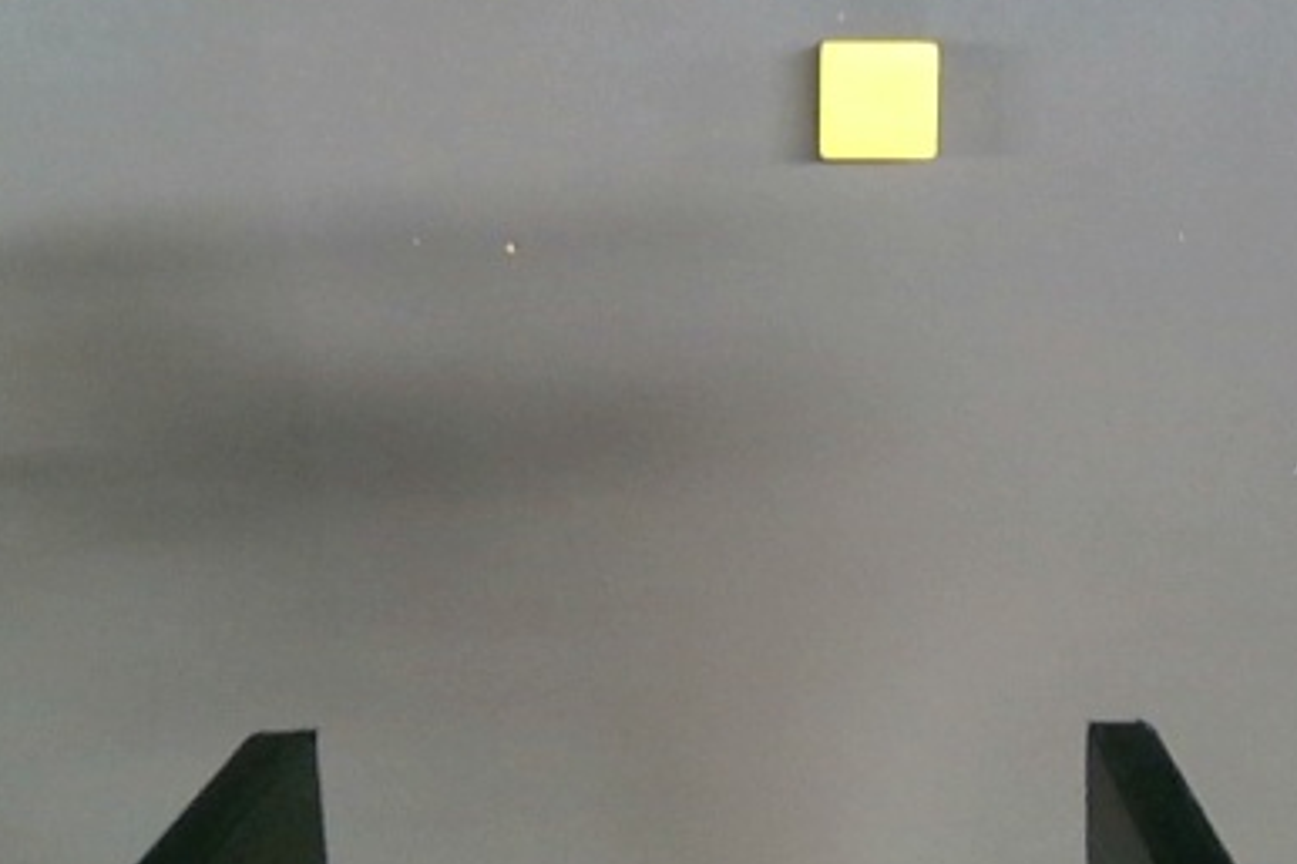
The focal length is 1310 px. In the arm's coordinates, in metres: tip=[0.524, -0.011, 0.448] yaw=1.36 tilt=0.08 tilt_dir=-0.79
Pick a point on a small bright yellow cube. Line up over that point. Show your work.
Small bright yellow cube: at (875, 85)
Going straight down, the gripper lands at: (799, 229)
Error right in the picture ≈ 0.034 m
Error up in the picture ≈ 0.069 m
Picture right, in the arm's axes = (cos(yaw), sin(yaw)) = (cos(1.36), sin(1.36)) = (0.209, 0.978)
Picture up, in the arm's axes = (-sin(yaw), cos(yaw)) = (-0.978, 0.209)
Move = error right · picture right + error up · picture up = 0.034 · (0.209, 0.978) + 0.069 · (-0.978, 0.209) = (-0.060, 0.048) m
Target = tip + move = (0.524, -0.011) + (-0.060, 0.048) = (0.464, 0.037) m
Length of the move = √((-0.060)² + 0.048²) = 0.077 m
Lined up before the move (within 0.02 m)? 0.077 ≥ 0.02, so no
